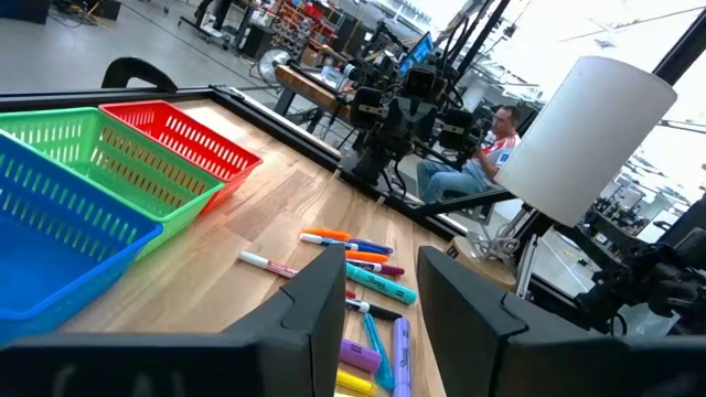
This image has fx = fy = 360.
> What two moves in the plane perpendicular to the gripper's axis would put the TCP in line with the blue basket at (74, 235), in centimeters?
22.4 left, 6.0 down
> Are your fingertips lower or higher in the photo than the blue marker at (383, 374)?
Higher.
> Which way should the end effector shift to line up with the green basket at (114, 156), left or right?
left
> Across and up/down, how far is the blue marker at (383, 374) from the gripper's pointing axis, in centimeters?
1.5 right, 20.6 down
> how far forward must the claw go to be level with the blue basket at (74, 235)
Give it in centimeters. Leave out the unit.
14.6
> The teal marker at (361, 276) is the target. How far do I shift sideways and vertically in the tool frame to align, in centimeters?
0.4 left, 18.5 down
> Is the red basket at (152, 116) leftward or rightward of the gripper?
left
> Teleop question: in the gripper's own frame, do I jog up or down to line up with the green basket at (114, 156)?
down
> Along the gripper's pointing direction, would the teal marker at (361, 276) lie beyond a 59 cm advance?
No.
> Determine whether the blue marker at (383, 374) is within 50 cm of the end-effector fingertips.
Yes.
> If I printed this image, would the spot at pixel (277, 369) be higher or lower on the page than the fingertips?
Lower.
